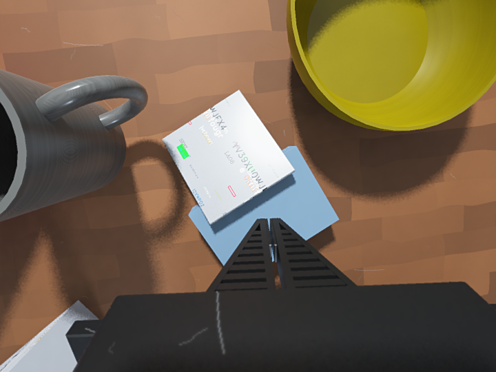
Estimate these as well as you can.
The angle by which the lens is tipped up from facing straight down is 10 deg.
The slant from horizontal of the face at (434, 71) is 48 deg.
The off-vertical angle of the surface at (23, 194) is 0 deg.
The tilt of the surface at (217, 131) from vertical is 67 deg.
